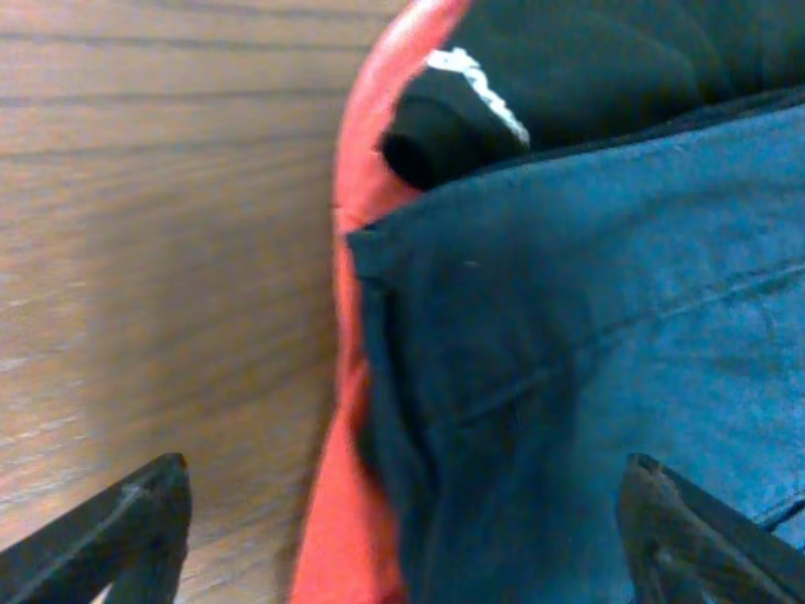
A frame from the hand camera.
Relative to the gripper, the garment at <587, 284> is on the right.
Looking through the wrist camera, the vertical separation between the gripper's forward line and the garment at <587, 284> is 0.016 m up.
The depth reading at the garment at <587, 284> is 0.140 m.
